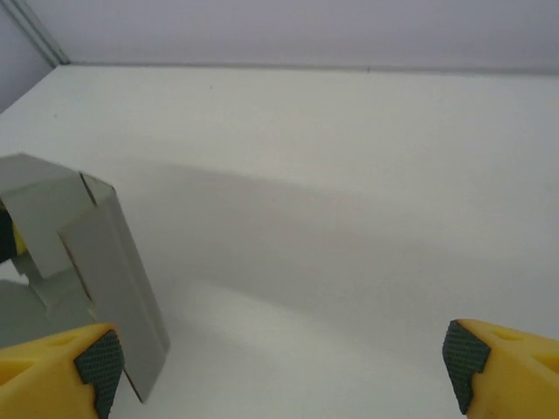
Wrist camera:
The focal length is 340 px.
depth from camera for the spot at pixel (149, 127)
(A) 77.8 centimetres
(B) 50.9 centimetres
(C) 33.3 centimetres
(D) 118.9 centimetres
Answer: (B)
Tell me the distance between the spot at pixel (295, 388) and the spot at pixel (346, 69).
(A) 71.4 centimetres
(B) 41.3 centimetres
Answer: (B)
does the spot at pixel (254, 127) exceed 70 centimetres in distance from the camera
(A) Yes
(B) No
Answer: (B)
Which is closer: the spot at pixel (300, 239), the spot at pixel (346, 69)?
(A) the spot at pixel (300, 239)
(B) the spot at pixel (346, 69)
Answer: (A)
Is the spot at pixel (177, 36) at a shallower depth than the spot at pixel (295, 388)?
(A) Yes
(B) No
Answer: (B)
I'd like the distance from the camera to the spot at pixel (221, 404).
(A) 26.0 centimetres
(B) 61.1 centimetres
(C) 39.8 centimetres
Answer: (A)
